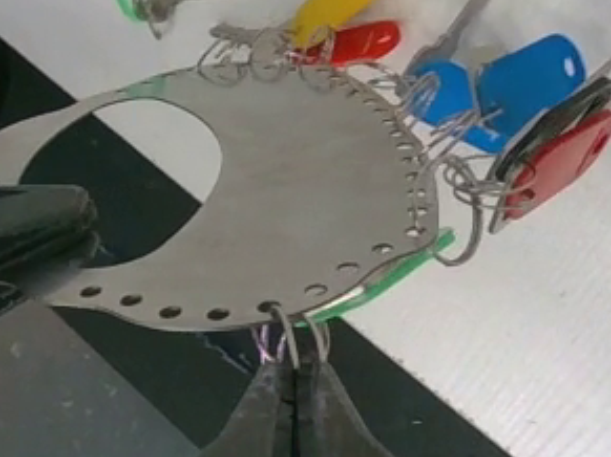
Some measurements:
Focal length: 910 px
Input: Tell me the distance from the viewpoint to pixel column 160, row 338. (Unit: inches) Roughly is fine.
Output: Estimated at 18 inches.
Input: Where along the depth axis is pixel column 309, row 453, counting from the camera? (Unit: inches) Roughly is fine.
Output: Its depth is about 4 inches.
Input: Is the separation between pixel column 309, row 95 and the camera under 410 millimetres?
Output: Yes.
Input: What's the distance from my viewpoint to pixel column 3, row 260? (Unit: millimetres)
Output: Roughly 186 millimetres from the viewpoint.
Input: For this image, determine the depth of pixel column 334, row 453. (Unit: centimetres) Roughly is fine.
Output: Somewhere near 10 centimetres.
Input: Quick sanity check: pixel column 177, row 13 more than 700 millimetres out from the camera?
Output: No.
